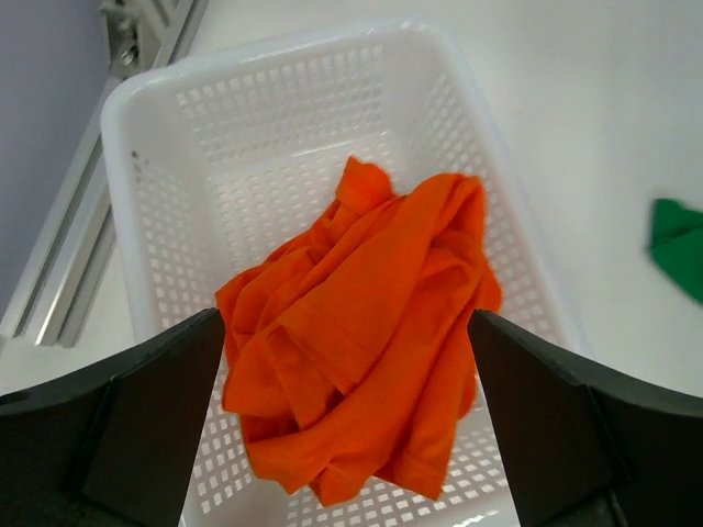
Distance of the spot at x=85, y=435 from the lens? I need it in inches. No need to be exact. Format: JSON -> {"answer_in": 3}
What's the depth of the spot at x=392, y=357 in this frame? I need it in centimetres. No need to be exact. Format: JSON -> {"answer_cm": 26}
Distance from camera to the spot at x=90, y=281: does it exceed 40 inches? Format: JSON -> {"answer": false}
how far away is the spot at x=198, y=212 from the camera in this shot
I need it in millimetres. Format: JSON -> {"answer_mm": 378}
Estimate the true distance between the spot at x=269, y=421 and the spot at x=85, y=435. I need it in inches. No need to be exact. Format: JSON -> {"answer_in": 9}
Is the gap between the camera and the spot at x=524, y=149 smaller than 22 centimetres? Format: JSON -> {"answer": false}
